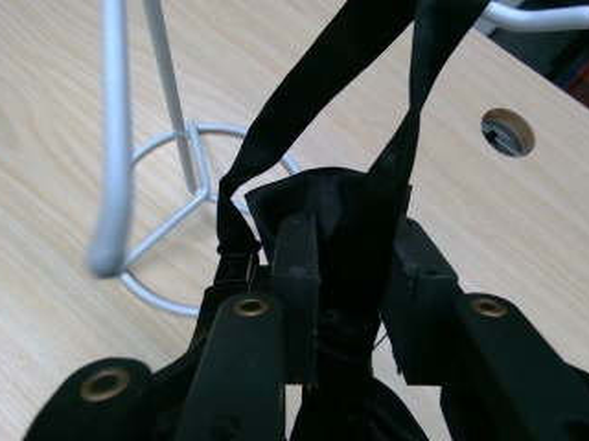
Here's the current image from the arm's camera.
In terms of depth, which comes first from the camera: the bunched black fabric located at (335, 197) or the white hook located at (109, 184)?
It looks like the bunched black fabric is nearer.

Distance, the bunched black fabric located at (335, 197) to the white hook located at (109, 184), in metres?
roughly 0.204 m

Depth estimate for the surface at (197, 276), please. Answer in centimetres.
Its depth is about 25.6 cm.

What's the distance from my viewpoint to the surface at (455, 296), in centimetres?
About 7.4 cm.

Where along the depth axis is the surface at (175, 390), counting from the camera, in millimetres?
The surface at (175, 390) sits about 66 mm away.

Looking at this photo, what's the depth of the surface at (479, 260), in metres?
Estimated at 0.285 m.

